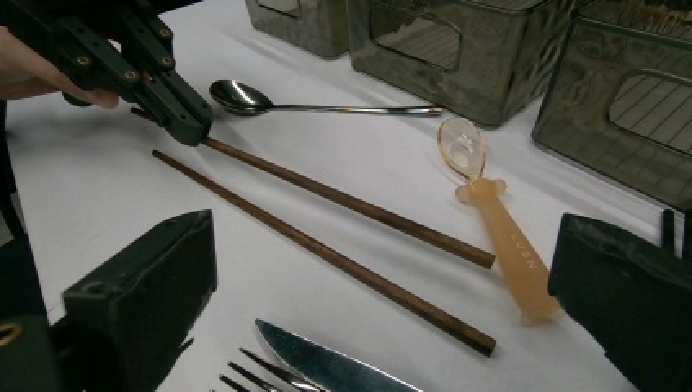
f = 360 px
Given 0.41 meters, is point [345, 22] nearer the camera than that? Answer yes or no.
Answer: Yes
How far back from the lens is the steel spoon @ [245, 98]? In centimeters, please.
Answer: Approximately 28.4 centimeters.
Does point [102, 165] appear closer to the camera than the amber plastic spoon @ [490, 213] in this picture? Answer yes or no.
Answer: No
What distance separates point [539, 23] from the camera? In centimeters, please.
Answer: 20.1 centimeters.
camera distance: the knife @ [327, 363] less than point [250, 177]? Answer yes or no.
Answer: Yes
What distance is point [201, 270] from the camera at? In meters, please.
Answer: 0.079 meters from the camera.
